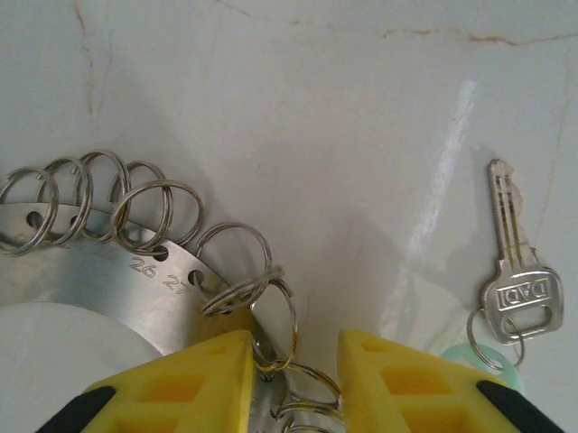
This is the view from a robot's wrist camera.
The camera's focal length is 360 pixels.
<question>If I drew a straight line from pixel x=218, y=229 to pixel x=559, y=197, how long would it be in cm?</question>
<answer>Straight line: 9.8 centimeters.</answer>
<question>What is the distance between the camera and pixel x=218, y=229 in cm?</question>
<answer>It's 9.7 centimeters away.</answer>
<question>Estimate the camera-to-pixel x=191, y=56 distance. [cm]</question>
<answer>It's roughly 9.3 centimeters from the lens.</answer>
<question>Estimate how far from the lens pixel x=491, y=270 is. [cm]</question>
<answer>I'd estimate 10.3 centimeters.</answer>
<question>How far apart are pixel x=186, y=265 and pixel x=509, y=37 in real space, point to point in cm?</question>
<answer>10.9 centimeters or so.</answer>
